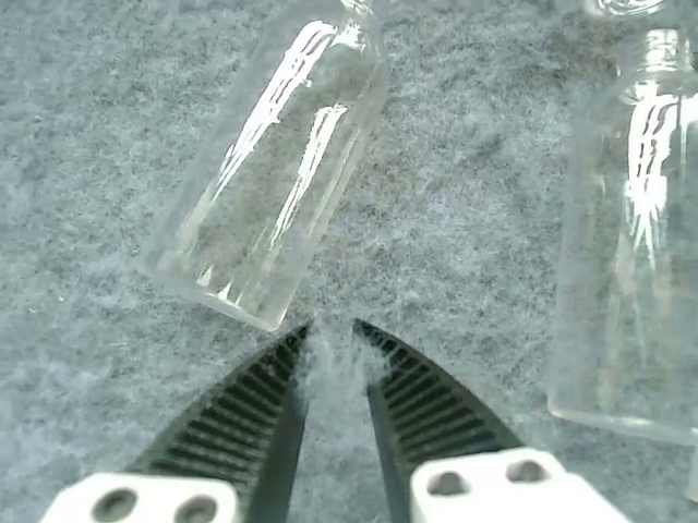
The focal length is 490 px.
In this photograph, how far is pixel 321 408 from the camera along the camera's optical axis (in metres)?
0.145

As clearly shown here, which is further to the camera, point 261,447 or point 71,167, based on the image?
point 71,167

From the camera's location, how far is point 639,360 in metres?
0.143

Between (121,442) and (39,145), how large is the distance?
4.25 inches

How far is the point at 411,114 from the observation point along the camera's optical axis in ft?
0.550

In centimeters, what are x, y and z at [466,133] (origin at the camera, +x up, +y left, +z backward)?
(4.2, -3.9, -16.4)

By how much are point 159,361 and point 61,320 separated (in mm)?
36

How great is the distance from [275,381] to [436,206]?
8.1 cm

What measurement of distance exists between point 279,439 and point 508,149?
0.385ft

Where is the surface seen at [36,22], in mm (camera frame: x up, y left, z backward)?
(92, 120, -189)

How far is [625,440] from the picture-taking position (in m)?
0.138

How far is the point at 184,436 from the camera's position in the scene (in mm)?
89

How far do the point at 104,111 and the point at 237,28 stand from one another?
57mm

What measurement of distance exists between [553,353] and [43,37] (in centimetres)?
21.3

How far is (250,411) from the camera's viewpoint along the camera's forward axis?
0.320 ft

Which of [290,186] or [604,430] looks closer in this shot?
[604,430]

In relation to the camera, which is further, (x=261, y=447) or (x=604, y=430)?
(x=604, y=430)

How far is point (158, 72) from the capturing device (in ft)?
0.588

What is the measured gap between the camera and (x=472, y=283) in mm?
152

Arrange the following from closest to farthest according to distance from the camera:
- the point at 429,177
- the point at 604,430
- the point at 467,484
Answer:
the point at 467,484
the point at 604,430
the point at 429,177

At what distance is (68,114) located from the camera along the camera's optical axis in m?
0.178

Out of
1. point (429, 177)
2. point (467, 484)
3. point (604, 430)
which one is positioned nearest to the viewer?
point (467, 484)

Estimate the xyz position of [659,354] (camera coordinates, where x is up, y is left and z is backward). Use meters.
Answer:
(-0.027, -0.090, -0.143)
